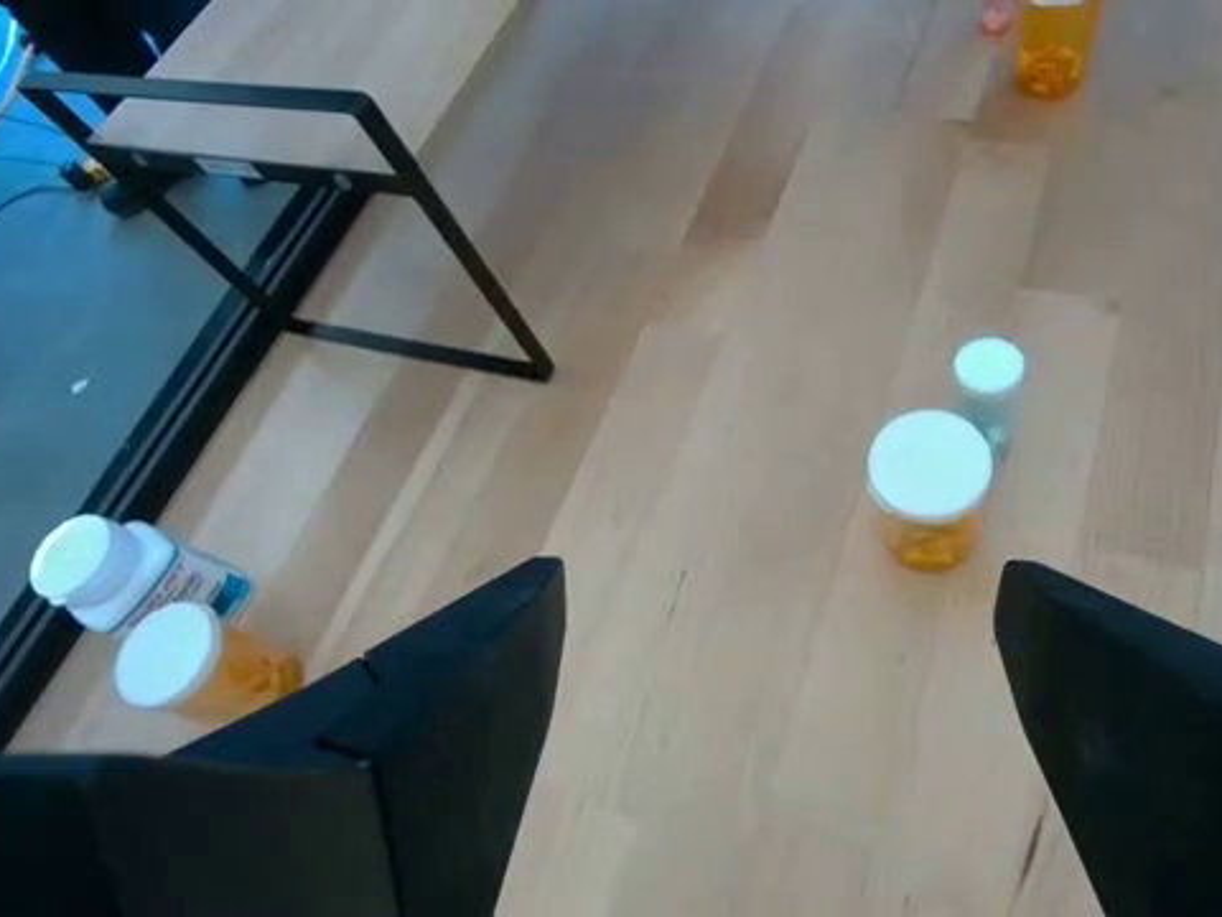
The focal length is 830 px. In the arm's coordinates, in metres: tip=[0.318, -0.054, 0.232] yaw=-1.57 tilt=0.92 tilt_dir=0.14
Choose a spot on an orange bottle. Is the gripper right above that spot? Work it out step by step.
Orange bottle: pixel (194, 663)
Spot straight below the gripper: (849, 851)
Offset right in the image ≈ -0.262 m
Offset up in the image ≈ 0.070 m
Image right, in the arm's axes = (cos(yaw), sin(yaw)) = (cos(-1.57), sin(-1.57)) = (0.001, -1.000)
Image up, in the arm's axes = (-sin(yaw), cos(yaw)) = (1.000, 0.001)
Move = offset right × image right + offset up × image up = -0.262 × (0.001, -1.000) + 0.070 × (1.000, 0.001) = (0.070, 0.262) m
Goal = tip + move = (0.318, -0.054) + (0.070, 0.262) = (0.388, 0.208) m
Length of the move = √(0.070² + 0.262²) = 0.271 m
Lined up (within 0.02 m)? 0.271 ≥ 0.02, so no
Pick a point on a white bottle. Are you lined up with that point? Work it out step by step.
White bottle: pixel (108, 569)
Spot straight below the gripper: (849, 851)
Offset right in the image ≈ -0.312 m
Offset up in the image ≈ 0.113 m
Image right, in the arm's axes = (cos(yaw), sin(yaw)) = (cos(-1.57), sin(-1.57)) = (0.001, -1.000)
Image up, in the arm's axes = (-sin(yaw), cos(yaw)) = (1.000, 0.001)
Move = offset right × image right + offset up × image up = -0.312 × (0.001, -1.000) + 0.113 × (1.000, 0.001) = (0.113, 0.312) m
Goal = tip + move = (0.318, -0.054) + (0.113, 0.312) = (0.431, 0.258) m
Length of the move = √(0.113² + 0.312²) = 0.332 m
Lined up (within 0.02 m)? 0.332 ≥ 0.02, so no
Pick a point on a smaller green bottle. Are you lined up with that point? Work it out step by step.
Smaller green bottle: pixel (989, 390)
Spot straight below the gripper: (849, 851)
Offset right in the image ≈ 0.071 m
Offset up in the image ≈ 0.154 m
Image right, in the arm's axes = (cos(yaw), sin(yaw)) = (cos(-1.57), sin(-1.57)) = (0.001, -1.000)
Image up, in the arm's axes = (-sin(yaw), cos(yaw)) = (1.000, 0.001)
Move = offset right × image right + offset up × image up = 0.071 × (0.001, -1.000) + 0.154 × (1.000, 0.001) = (0.154, -0.071) m
Goal = tip + move = (0.318, -0.054) + (0.154, -0.071) = (0.472, -0.125) m
Length of the move = √(0.154² + (-0.071)²) = 0.170 m
Lined up (within 0.02 m)? 0.170 ≥ 0.02, so no
